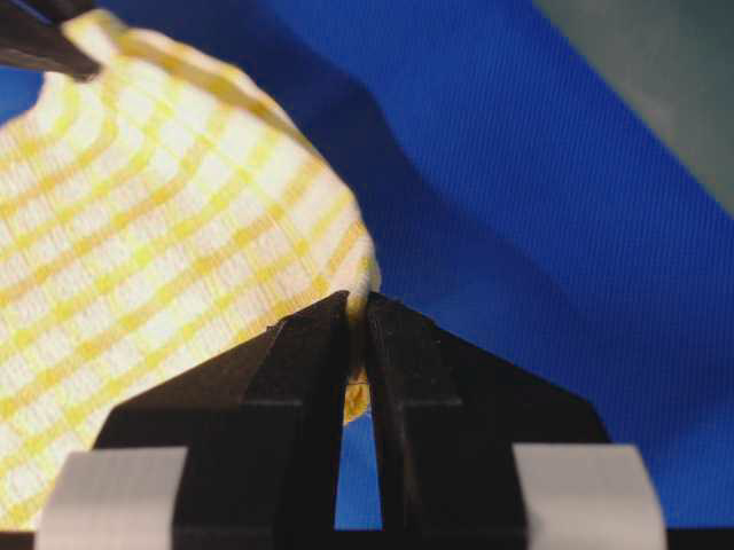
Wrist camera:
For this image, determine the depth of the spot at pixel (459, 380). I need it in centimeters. 9.5 cm.
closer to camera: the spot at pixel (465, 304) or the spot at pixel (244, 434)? The spot at pixel (244, 434).
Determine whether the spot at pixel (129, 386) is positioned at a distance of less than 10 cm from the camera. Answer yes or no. No.
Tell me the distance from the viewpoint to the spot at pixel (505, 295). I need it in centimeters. 20.7 cm.
